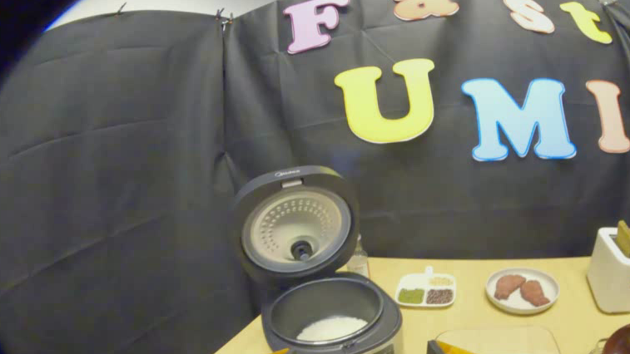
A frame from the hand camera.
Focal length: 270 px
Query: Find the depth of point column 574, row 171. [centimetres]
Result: 58.5 cm or so.
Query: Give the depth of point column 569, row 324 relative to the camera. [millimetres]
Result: Close to 288 mm.
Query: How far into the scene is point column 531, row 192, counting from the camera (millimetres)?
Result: It's roughly 671 mm from the lens.
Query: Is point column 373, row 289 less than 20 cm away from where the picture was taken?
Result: No.
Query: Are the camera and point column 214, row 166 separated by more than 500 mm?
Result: Yes.
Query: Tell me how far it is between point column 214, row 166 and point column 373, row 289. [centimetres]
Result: Around 90.5 cm.
